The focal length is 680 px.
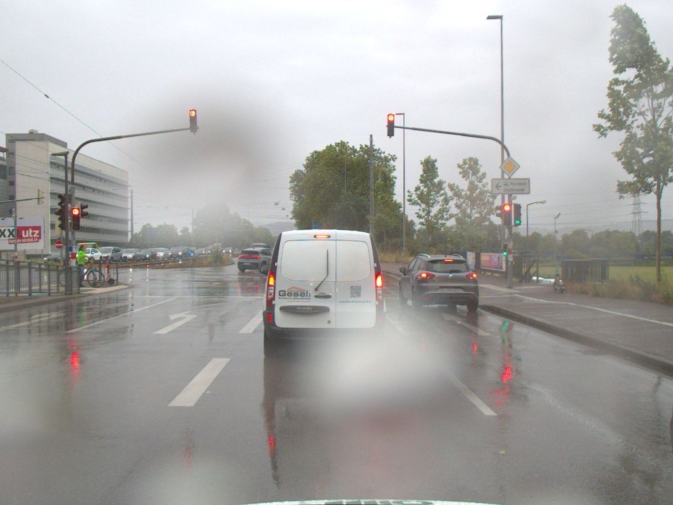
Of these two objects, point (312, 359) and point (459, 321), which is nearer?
point (312, 359)

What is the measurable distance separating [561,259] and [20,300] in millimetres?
17216

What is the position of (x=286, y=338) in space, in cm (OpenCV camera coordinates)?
(-69, 112, 933)

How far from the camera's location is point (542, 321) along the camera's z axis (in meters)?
14.3

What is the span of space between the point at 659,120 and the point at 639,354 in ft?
42.4

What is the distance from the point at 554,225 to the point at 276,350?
64.4 feet

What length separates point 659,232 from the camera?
2016 cm

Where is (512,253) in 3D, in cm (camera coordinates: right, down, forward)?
(694, 4, 2677)

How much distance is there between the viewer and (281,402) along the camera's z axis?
916 cm

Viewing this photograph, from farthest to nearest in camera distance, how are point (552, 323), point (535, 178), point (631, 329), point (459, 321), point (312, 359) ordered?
point (535, 178) > point (459, 321) > point (552, 323) > point (631, 329) > point (312, 359)

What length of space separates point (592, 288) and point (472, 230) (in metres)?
21.2

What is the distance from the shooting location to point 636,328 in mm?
12403

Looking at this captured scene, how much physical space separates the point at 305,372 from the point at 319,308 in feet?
2.77

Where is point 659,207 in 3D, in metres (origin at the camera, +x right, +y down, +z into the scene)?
(9.65, -1.27, 20.19)

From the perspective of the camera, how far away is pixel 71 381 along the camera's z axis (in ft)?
25.5

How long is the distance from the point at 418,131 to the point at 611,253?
8.66 metres

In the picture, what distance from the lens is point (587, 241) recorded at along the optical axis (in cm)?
2608

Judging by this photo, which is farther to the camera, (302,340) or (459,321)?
(459,321)

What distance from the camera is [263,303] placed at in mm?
9272

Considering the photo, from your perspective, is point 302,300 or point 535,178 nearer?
point 302,300

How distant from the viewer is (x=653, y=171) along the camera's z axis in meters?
20.9

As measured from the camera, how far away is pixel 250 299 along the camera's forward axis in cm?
932

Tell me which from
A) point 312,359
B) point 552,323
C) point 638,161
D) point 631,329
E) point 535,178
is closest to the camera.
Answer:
point 312,359
